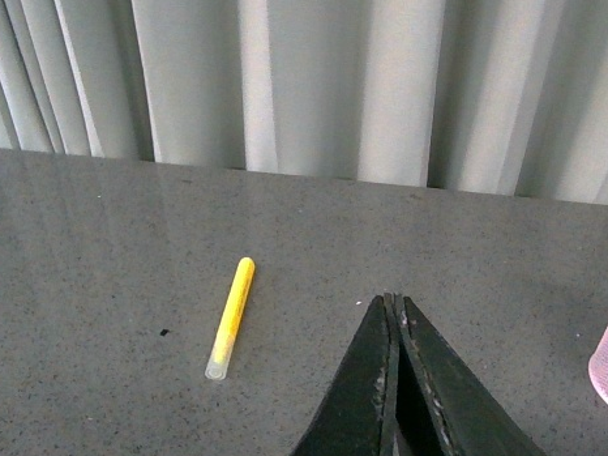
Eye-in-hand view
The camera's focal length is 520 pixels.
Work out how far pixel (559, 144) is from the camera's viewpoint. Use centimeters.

62.7 cm

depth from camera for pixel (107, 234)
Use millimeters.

556 mm

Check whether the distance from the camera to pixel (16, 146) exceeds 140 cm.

No

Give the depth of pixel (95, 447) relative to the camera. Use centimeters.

35.3 cm

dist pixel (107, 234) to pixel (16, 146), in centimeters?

26.5 cm

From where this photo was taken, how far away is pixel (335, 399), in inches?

2.8 in

